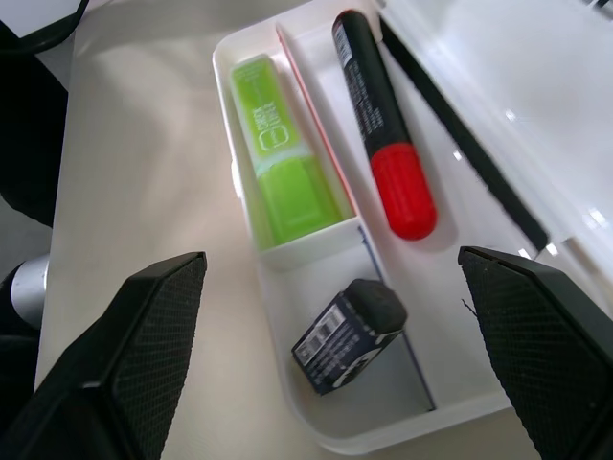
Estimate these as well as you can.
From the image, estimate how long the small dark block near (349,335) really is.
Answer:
around 3.3 centimeters
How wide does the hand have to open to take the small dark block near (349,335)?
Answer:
It measures about 1.7 centimeters.
